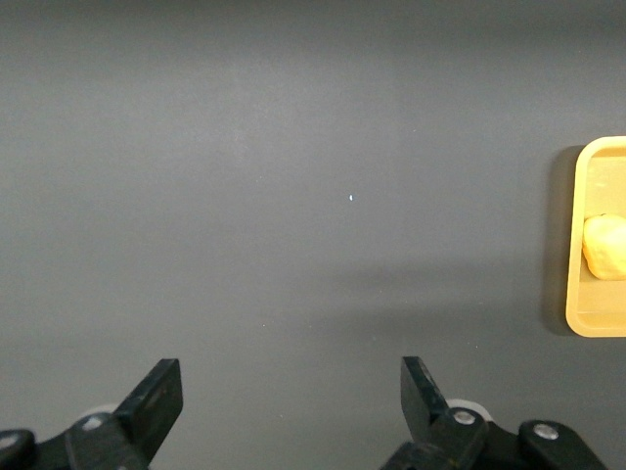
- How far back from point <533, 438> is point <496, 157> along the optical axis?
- About 40.9 cm.
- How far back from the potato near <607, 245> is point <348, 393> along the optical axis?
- About 9.0 cm.
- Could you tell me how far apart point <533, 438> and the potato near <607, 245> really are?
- About 49.0 cm.
